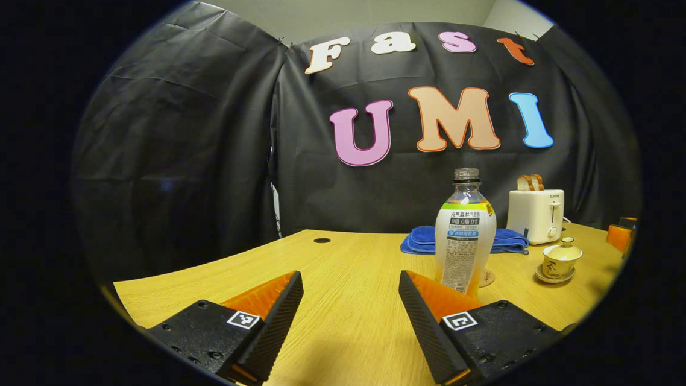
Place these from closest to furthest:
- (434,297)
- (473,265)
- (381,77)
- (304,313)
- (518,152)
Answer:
1. (434,297)
2. (473,265)
3. (304,313)
4. (518,152)
5. (381,77)

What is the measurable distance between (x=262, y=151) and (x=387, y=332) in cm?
94.4

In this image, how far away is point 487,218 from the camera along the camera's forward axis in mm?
151

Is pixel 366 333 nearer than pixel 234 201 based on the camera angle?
Yes

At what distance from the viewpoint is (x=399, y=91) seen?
78.4 centimetres

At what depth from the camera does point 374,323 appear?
201 millimetres

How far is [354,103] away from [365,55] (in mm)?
421

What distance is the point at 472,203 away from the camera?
161mm

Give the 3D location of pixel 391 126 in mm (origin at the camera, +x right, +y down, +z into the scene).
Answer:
(214, -336, 798)

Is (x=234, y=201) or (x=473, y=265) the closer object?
(x=473, y=265)

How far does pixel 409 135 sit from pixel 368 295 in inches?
28.65

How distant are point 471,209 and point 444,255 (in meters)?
0.062

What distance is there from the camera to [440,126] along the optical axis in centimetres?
72.2

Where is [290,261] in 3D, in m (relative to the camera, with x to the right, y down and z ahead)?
(-0.138, 0.200, 0.457)

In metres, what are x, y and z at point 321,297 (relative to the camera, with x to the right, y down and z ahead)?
(-0.039, 0.200, 0.281)

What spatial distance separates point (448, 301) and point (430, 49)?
4.095 ft

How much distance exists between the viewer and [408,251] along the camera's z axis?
0.489m

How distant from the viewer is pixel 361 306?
0.814 feet

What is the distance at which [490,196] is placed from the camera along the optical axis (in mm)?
639

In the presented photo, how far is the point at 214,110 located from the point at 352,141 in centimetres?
68.8

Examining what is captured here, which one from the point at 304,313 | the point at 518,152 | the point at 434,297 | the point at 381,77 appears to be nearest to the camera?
the point at 434,297

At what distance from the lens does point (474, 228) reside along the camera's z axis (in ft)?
0.498
